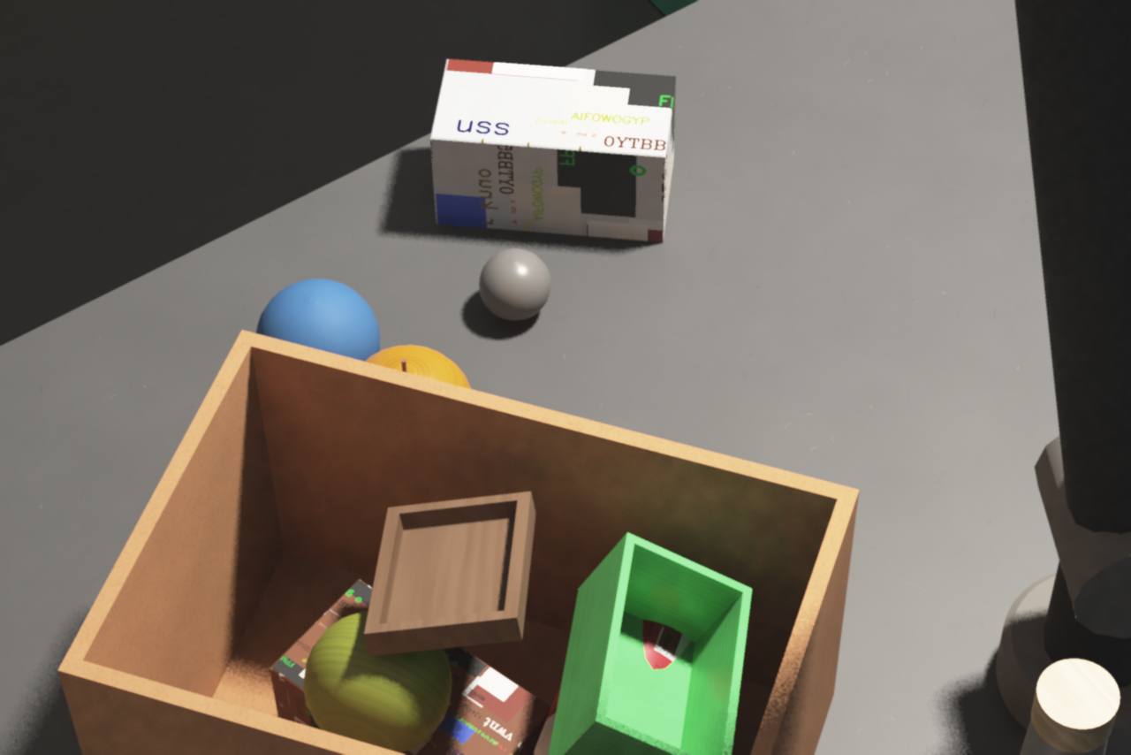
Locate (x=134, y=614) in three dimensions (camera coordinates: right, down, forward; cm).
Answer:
(-19.2, 10.6, 119.0)

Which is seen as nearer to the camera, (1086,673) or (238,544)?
(1086,673)

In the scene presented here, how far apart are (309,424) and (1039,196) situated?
405 millimetres

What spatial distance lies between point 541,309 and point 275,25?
4.520ft

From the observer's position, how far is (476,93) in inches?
58.86

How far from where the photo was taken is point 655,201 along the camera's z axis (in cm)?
149.1

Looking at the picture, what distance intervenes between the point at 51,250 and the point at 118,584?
1.477 meters

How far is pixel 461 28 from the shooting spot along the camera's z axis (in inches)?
109.69

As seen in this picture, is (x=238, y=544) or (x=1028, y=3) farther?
(x=238, y=544)

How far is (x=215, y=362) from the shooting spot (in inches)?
57.70

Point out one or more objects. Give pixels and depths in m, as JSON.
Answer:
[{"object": "ball", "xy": [514, 284], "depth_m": 1.453}, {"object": "box", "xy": [553, 149], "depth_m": 1.469}]

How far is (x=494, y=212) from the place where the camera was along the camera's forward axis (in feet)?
4.969

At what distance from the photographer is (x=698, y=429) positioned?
1.433 metres

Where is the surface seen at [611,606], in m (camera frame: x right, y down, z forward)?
(0.020, 0.100, 1.158)

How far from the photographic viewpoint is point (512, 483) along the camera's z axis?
126.6cm

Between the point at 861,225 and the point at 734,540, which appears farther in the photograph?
the point at 861,225

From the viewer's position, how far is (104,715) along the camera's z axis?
1156mm

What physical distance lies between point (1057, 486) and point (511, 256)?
0.367 metres
